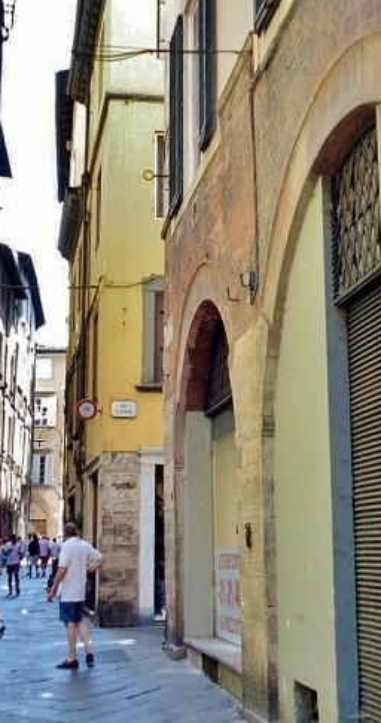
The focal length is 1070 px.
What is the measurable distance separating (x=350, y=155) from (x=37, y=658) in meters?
7.77

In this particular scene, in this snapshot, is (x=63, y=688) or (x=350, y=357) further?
(x=63, y=688)

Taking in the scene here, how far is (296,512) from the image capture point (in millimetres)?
6658

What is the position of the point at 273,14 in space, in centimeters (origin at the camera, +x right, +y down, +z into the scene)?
(57, -239, 724)

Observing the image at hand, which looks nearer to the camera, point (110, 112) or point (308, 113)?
point (308, 113)

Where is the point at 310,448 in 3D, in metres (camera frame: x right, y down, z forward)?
(0.72, 0.52, 6.39)

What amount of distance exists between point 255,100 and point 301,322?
6.74 ft

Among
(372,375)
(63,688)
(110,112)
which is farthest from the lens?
(110,112)

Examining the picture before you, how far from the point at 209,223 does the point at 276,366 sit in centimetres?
279

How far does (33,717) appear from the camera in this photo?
7847 mm

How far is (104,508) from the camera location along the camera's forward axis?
16.1 metres

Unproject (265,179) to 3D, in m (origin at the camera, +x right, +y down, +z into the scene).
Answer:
(0.53, -1.28, 7.43)

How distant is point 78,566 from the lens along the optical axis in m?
10.7

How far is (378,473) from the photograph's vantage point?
547 centimetres

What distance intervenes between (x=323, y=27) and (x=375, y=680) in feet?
11.6

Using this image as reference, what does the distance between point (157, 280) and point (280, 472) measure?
10260 millimetres

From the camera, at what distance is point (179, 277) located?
1166cm

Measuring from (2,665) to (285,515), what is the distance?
17.4 ft

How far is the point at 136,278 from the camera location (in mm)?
17100

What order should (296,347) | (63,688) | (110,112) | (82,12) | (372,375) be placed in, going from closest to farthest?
1. (372,375)
2. (296,347)
3. (63,688)
4. (110,112)
5. (82,12)

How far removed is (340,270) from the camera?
6.09m

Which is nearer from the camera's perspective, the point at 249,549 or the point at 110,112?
the point at 249,549

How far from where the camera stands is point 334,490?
591cm
